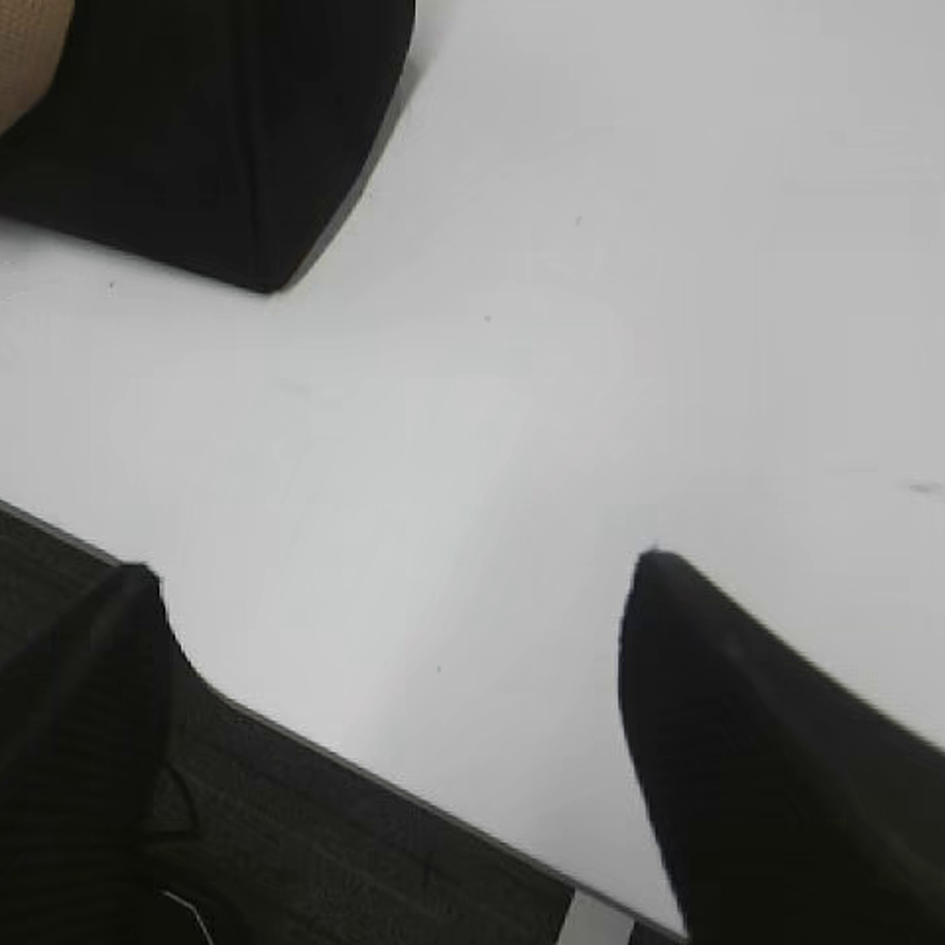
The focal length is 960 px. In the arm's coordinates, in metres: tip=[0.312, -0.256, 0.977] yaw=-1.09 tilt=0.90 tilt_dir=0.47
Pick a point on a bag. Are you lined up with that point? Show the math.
Bag: pixel (193, 136)
Where the gripper would land if lowered straight down: (377, 899)
Gap right in the image ≈ -0.064 m
Gap up in the image ≈ 0.207 m
Image right, in the arm's axes = (cos(yaw), sin(yaw)) = (cos(-1.09), sin(-1.09)) = (0.462, -0.887)
Image up, in the arm's axes = (-sin(yaw), cos(yaw)) = (0.887, 0.462)
Move = gap right * image right + gap up * image up = -0.064 * (0.462, -0.887) + 0.207 * (0.887, 0.462) = (0.154, 0.152) m
New position = tip + move = (0.312, -0.256) + (0.154, 0.152) = (0.466, -0.104) m
Length of the move = sqrt(0.154^2 + 0.152^2) = 0.216 m
Lined up (within 0.02 m)? 0.216 >= 0.02, so no
